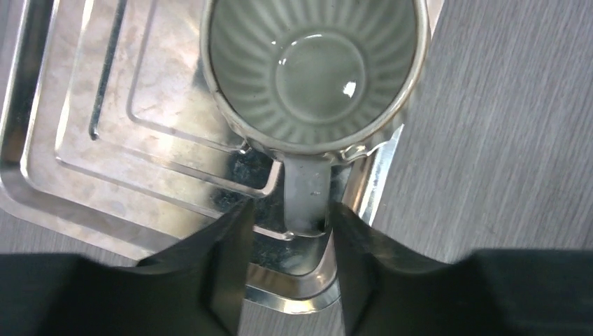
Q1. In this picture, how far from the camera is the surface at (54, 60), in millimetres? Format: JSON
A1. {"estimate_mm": 202}

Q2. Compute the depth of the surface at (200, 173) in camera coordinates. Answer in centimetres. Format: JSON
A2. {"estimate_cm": 19.7}

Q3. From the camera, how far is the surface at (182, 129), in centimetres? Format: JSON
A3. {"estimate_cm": 19.6}

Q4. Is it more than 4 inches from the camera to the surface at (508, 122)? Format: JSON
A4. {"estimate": true}

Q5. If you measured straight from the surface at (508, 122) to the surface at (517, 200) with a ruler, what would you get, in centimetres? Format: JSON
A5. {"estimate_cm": 4.7}

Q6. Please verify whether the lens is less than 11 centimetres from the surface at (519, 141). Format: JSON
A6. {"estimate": false}

